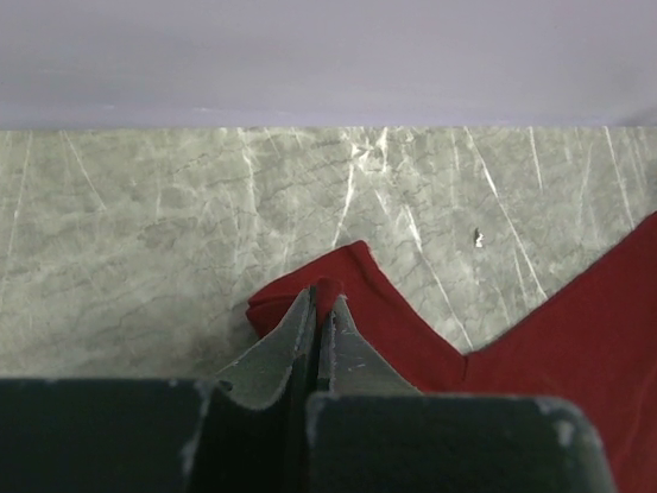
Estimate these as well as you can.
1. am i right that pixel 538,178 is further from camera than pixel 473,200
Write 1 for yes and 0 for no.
1
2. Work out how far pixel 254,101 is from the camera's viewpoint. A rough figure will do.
~25 cm
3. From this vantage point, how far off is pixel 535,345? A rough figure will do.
~33 cm
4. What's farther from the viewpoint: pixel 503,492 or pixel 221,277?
pixel 221,277
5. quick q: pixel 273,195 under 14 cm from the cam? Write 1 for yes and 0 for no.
0
